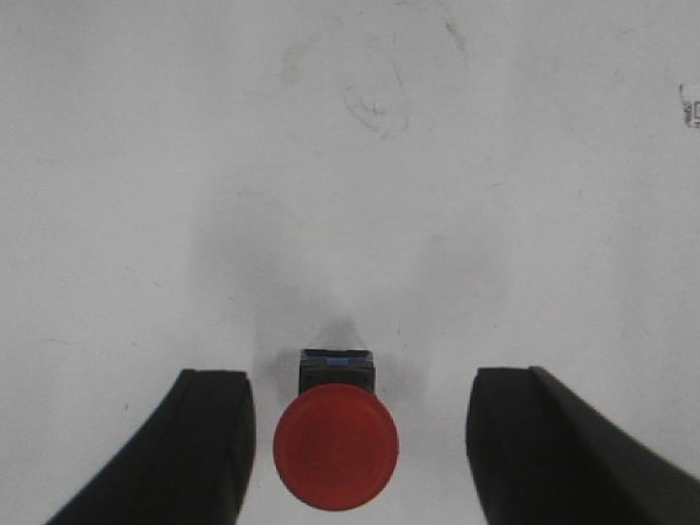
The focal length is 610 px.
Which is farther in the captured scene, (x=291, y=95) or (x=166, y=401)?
(x=291, y=95)

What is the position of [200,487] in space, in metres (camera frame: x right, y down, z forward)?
(-0.020, 0.030, 0.084)

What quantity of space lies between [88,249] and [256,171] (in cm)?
7.8

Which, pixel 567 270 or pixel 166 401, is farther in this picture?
pixel 567 270

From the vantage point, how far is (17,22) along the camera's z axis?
0.258m

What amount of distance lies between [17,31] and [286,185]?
12.7cm

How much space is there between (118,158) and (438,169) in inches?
5.41

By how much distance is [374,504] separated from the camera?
0.892 feet

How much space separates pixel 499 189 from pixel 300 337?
111mm

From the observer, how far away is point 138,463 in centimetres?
8.8

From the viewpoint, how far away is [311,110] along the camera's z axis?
0.267 metres

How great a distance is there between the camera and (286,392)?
267 millimetres

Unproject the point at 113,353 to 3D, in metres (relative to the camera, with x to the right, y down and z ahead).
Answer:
(-0.100, 0.038, 0.263)

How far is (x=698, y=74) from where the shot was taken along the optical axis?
27.9 centimetres

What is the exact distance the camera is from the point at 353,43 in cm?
26.7

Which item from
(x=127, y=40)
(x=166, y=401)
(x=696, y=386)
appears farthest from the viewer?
(x=696, y=386)

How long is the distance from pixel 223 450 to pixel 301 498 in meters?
0.110

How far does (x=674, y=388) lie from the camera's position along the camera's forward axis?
0.919ft

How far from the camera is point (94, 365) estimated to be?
262 mm

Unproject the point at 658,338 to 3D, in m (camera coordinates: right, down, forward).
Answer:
(0.141, 0.035, 0.279)

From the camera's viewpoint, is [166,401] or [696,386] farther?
[696,386]

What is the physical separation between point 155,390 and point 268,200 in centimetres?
9.4

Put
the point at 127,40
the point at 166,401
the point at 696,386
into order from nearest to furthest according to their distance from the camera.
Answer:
the point at 166,401 → the point at 127,40 → the point at 696,386
